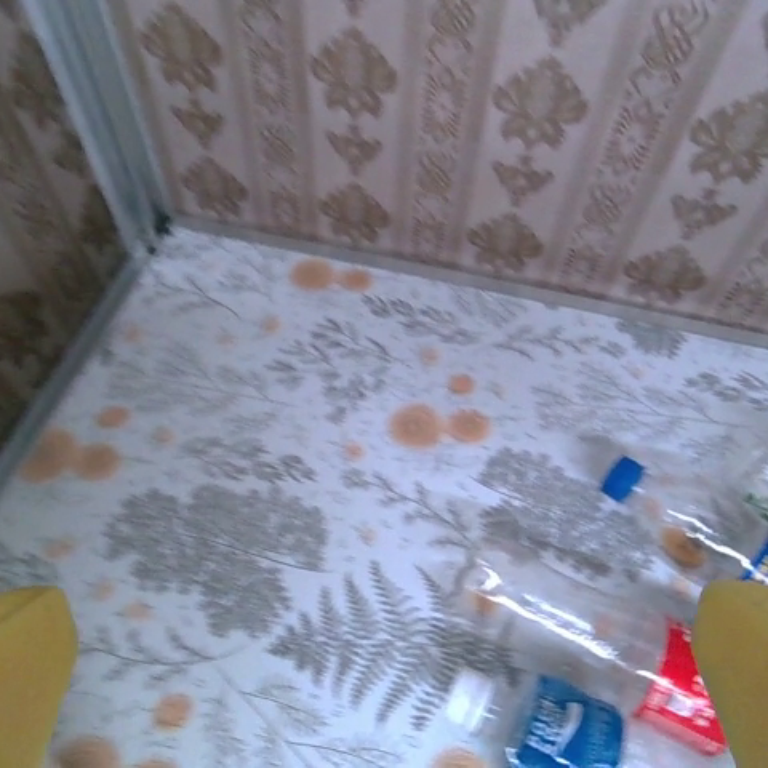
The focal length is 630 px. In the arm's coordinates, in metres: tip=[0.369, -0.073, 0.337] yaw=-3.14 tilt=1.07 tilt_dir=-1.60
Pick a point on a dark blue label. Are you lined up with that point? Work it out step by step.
Dark blue label: at (576, 728)
Where the gripper would land if lowered straight down: (351, 766)
Gap right in the image: about 0.113 m
Gap up in the image: about 0.012 m
Image right, in the arm's axes = (cos(yaw), sin(yaw)) = (cos(-3.14), sin(-3.14)) = (-1.000, -0.002)
Image up, in the arm's axes = (-sin(yaw), cos(yaw)) = (0.002, -1.000)
Move = gap right * image right + gap up * image up = 0.113 * (-1.000, -0.002) + 0.012 * (0.002, -1.000) = (-0.113, -0.012) m
Target = tip + move = (0.369, -0.073) + (-0.113, -0.012) = (0.256, -0.085) m
Length of the move = sqrt((-0.113)^2 + (-0.012)^2) = 0.114 m
Lined up (within 0.02 m)? 0.114 >= 0.02, so no
